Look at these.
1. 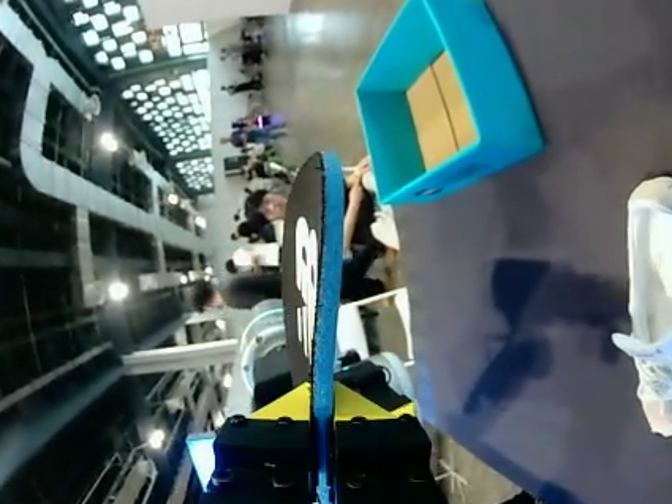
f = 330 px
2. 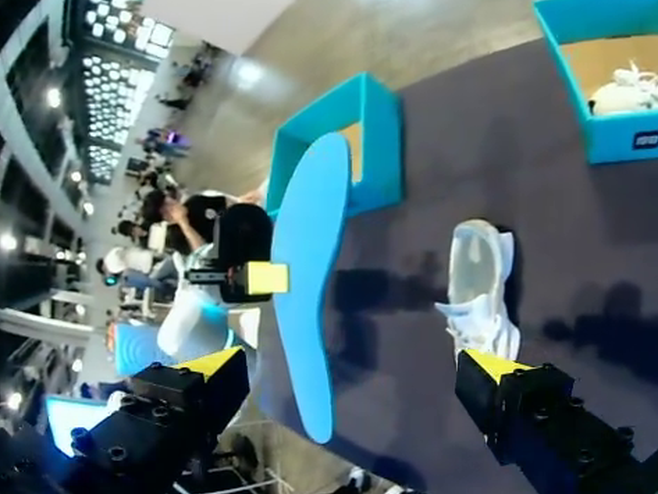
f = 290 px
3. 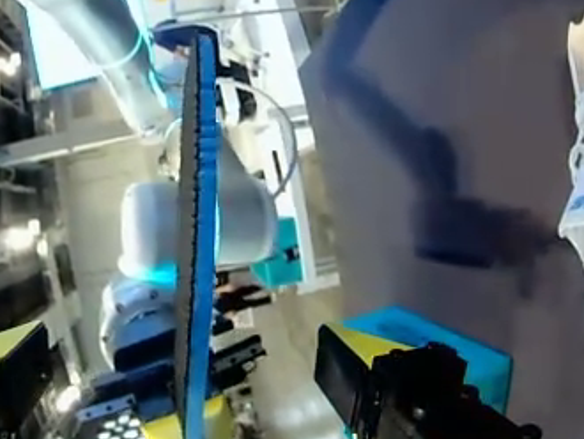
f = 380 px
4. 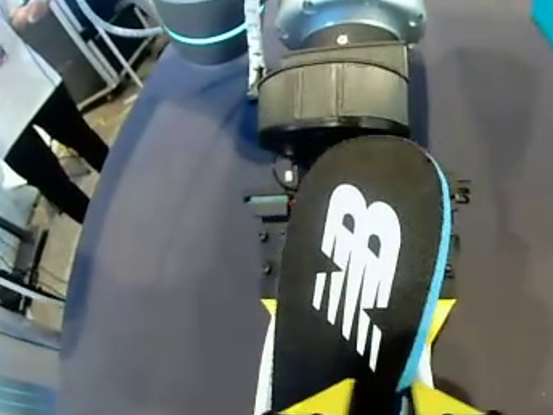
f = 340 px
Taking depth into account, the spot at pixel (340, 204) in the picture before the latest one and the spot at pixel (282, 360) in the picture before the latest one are five hundred twenty-four centimetres apart.
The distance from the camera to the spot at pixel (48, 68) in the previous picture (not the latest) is one hundred fifty-five centimetres.
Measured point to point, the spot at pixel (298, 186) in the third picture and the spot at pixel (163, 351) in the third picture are one hundred thirty-five centimetres apart.
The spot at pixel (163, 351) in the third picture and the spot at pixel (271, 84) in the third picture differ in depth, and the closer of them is the spot at pixel (163, 351) in the third picture.
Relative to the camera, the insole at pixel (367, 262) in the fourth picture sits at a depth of eleven centimetres.
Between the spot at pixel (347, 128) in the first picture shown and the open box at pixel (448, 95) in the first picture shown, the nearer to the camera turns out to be the open box at pixel (448, 95) in the first picture shown.
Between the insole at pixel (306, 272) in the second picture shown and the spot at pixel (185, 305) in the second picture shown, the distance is twenty-nine centimetres.
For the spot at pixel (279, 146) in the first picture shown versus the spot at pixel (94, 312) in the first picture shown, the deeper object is the spot at pixel (279, 146) in the first picture shown.
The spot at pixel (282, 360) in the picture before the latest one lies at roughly five hundred seventy-one centimetres from the camera.
